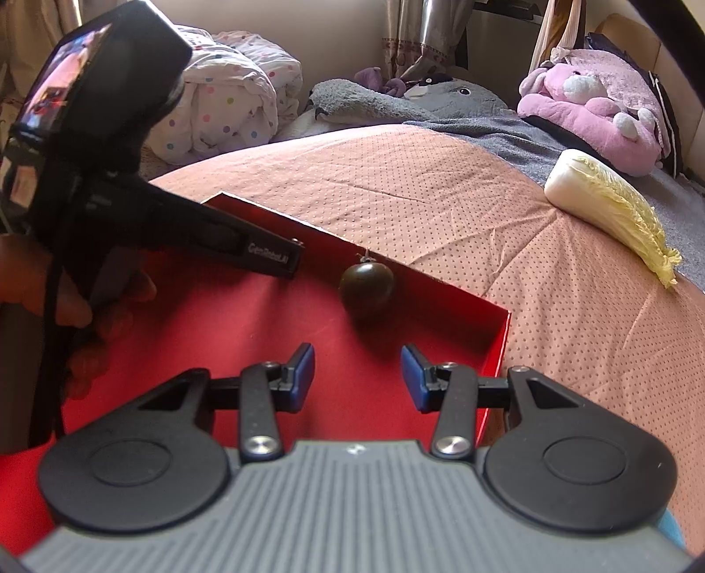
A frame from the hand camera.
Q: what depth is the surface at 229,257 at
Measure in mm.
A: Approx. 131 mm.
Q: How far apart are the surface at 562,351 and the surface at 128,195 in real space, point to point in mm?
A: Approx. 267 mm.
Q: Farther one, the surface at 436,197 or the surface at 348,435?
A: The surface at 436,197.
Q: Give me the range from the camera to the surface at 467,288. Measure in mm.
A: Approx. 244 mm.
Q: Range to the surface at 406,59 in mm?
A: Approx. 1227 mm.
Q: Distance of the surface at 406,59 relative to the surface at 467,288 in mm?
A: Approx. 1376 mm.
